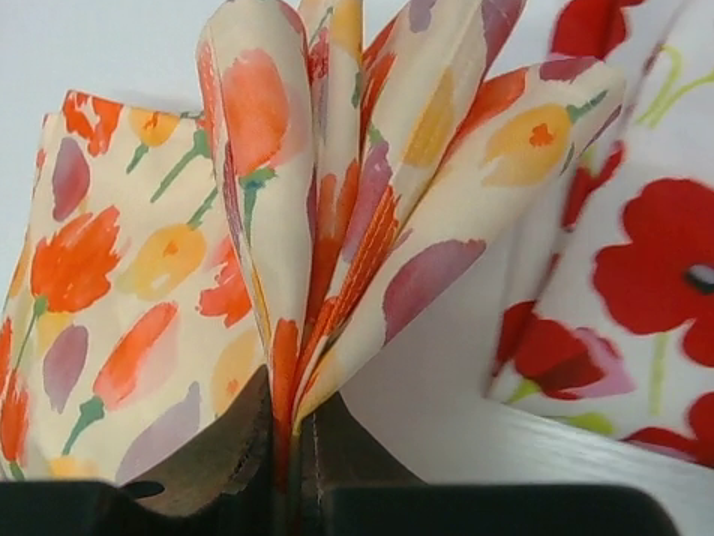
The camera is separated from the cream skirt at 149,281 by 0.200 m.
In the comparison between the spot at 270,347 and the spot at 692,230, the closer to the camera is the spot at 270,347.
Between the spot at 77,8 and the spot at 618,344, the more distant from the lens is the spot at 77,8.
From the lens, the spot at 362,201 is about 0.119 m away.
Looking at the spot at 281,370 and the spot at 45,374, what sits nearer the lens is the spot at 281,370.
